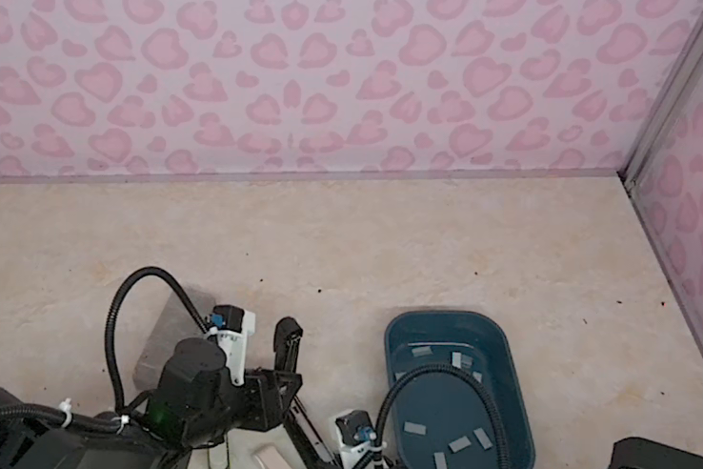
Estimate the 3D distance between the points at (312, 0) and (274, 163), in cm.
31.0
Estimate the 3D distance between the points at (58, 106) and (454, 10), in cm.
63.0
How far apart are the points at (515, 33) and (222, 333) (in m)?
0.638
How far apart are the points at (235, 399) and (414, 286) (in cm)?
40.1
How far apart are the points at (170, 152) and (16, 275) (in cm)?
32.8
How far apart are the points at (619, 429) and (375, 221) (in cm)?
46.4
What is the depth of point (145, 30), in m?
1.052
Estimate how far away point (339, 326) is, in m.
1.043
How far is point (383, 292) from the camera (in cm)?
108.4
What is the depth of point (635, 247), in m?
1.149
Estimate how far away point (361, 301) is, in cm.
107.5
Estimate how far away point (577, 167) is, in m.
1.273
